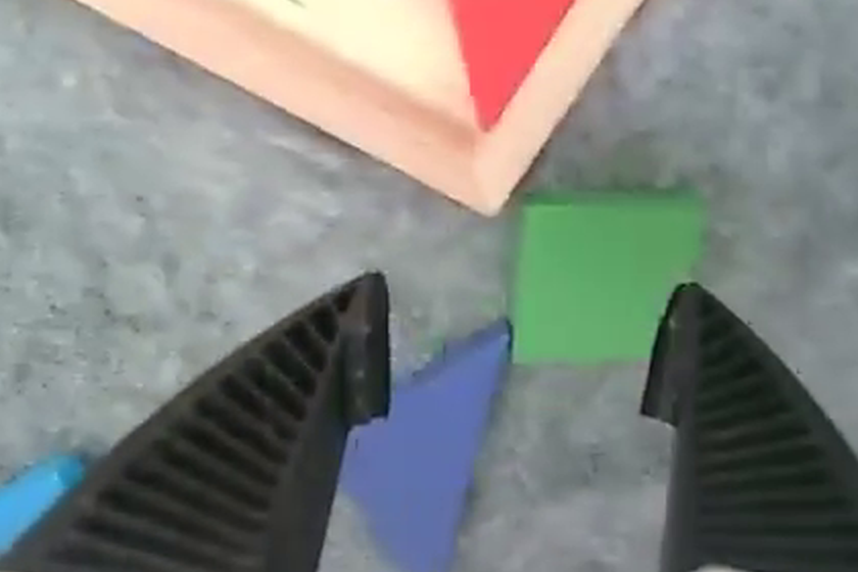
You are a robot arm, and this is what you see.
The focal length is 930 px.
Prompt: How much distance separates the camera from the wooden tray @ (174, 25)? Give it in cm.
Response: 15.9 cm

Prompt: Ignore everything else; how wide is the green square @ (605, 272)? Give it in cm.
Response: 3.5 cm

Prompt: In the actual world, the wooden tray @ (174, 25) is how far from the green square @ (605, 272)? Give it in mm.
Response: 93 mm

